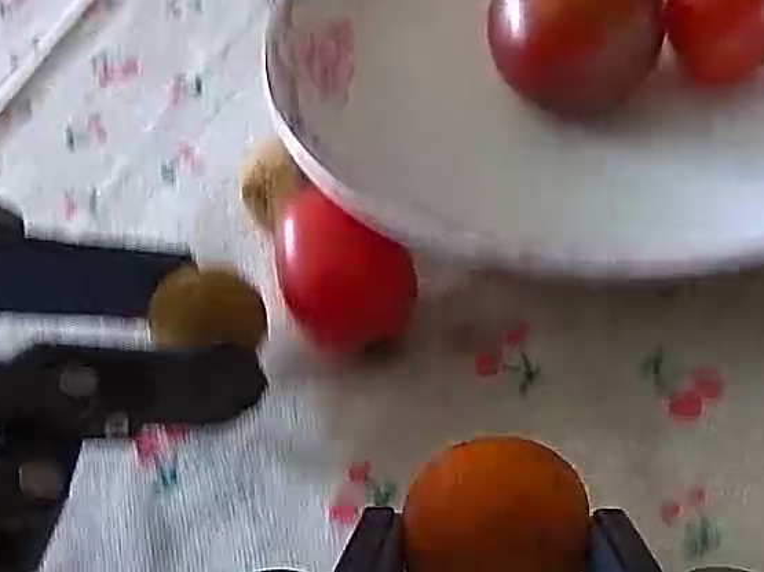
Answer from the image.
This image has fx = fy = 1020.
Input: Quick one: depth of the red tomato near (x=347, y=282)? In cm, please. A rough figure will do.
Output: The red tomato near (x=347, y=282) has a depth from the camera of 20 centimetres.
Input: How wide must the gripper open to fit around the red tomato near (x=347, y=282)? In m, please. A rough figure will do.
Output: In reality, the red tomato near (x=347, y=282) is 0.03 metres wide.
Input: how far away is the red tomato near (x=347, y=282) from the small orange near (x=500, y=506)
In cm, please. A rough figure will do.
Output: The small orange near (x=500, y=506) and the red tomato near (x=347, y=282) sit about 8 centimetres from each other.
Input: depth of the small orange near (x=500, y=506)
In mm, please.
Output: The small orange near (x=500, y=506) appears at a camera distance of 133 millimetres.
